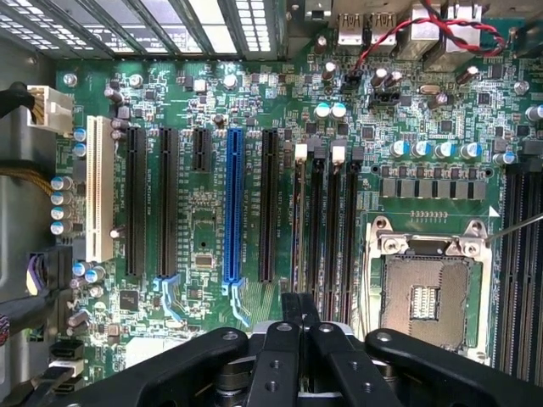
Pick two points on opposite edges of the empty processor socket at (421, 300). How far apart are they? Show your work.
True span ≈ 4.9 cm
Opposite edges: (383, 297), (465, 304)
Span in pixels = √((465 - 383)² + (304 - 297)²) = 82 px
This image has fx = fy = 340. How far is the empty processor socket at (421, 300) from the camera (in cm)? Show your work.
Depth = focal length · true span / span in pixels = 340 · 4.9 / 82 = 20.3 cm
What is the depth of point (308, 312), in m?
0.13
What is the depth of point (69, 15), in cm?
15.6
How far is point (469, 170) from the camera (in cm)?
19.5
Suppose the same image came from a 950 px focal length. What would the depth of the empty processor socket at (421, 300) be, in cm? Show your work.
Depth = focal length · true span / span in pixels = 950 · 4.9 / 82 = 56.8 cm
